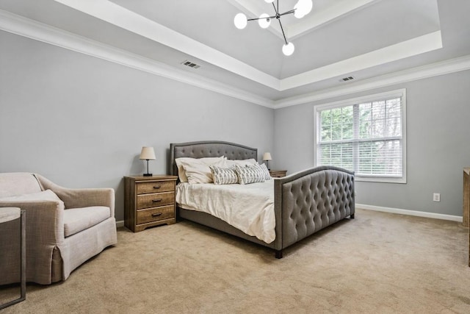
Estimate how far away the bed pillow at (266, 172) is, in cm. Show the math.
Edge pixels: (262, 163), (269, 179)
Real span ≈ 30.7 cm
Span in pixels = sqrt((269 - 262)^2 + (179 - 163)^2) = 17 px
Focal length ≈ 230 px
Distance from the camera = focal length * real span / span in pixels = 230 * 30.7 / 17 = 415.4 cm
